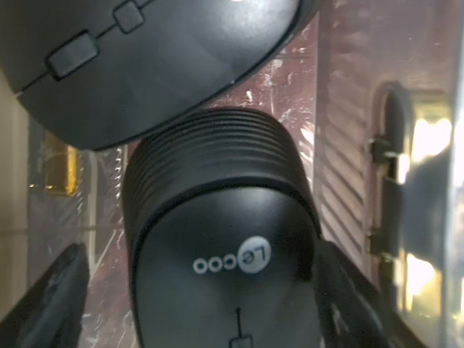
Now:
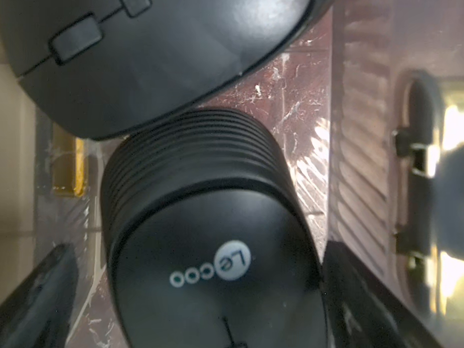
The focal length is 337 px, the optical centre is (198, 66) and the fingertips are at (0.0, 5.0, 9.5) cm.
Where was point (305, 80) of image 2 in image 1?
[297, 88]
